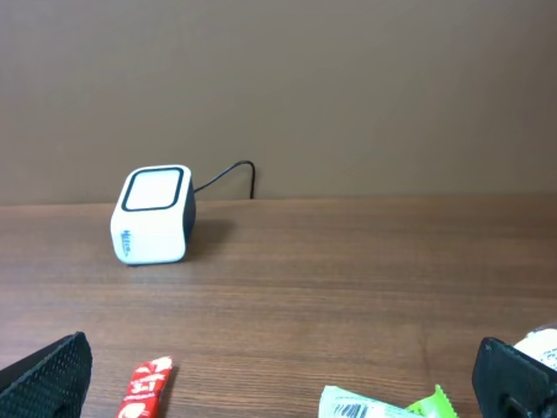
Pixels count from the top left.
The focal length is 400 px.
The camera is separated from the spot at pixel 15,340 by 38.9 cm.
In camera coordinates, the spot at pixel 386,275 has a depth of 43.3 cm.
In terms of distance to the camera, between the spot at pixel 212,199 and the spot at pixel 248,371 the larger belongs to the spot at pixel 212,199.
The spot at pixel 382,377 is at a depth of 31.2 cm.
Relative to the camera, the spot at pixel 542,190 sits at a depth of 58.5 cm.
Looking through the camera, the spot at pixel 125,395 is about 31.9 cm away.
